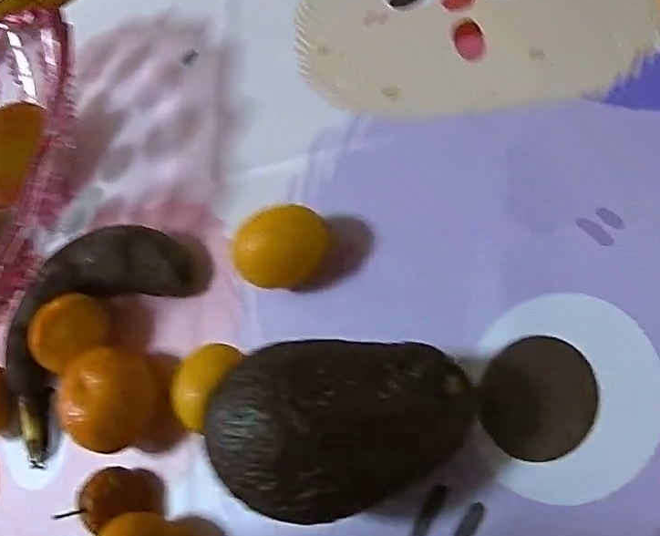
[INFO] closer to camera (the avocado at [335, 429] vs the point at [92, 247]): avocado at [335, 429]
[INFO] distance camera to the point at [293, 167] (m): 0.241
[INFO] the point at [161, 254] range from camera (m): 0.235
